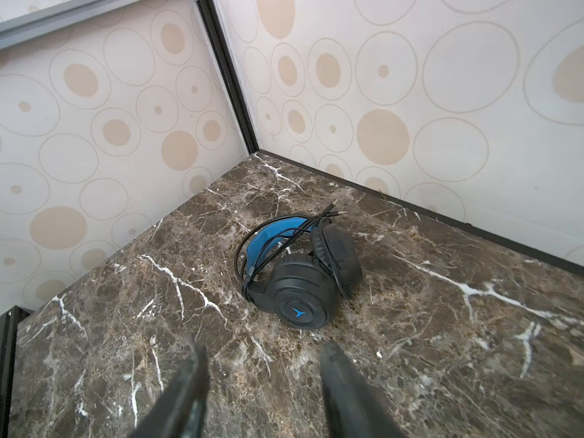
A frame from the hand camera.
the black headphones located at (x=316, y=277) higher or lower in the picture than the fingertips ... higher
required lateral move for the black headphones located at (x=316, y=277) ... right
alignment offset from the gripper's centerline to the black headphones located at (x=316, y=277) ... right by 6.6 centimeters, down by 11.6 centimeters
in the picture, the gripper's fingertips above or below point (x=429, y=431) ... above
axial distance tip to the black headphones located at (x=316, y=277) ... 17.8 centimeters
